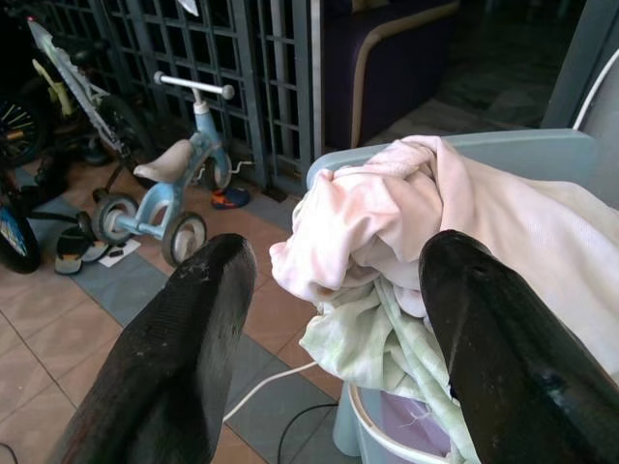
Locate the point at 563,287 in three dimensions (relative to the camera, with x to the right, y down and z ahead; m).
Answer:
(0.155, 0.036, 0.241)

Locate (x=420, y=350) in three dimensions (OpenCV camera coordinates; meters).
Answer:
(0.071, 0.081, 0.259)

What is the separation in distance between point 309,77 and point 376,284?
1.012m

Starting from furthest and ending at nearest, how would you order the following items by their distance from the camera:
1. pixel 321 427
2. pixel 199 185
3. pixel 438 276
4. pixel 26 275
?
pixel 199 185 → pixel 26 275 → pixel 321 427 → pixel 438 276

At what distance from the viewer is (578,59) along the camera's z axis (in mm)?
732

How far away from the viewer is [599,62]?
2.368 ft

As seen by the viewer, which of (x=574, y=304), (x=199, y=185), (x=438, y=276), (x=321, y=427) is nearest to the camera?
(x=438, y=276)

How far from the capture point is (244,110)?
1.325 meters

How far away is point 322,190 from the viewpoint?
274 mm

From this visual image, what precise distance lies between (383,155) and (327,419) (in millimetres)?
741

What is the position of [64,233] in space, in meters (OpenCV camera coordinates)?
(-0.789, 0.014, 1.227)

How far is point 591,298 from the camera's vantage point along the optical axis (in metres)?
0.239

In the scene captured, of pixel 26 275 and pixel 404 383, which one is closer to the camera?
pixel 404 383

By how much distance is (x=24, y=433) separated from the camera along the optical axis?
853mm

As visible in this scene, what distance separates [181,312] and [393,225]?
190mm

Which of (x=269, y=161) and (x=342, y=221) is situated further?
(x=269, y=161)

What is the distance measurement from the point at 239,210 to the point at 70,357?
25.37 inches

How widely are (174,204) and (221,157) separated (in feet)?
0.860

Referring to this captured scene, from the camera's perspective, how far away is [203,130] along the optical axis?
1.257m

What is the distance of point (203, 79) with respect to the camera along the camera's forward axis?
1347 millimetres

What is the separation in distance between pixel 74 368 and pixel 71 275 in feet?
1.035

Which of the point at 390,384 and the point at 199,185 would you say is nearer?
the point at 390,384

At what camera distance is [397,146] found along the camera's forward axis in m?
0.305
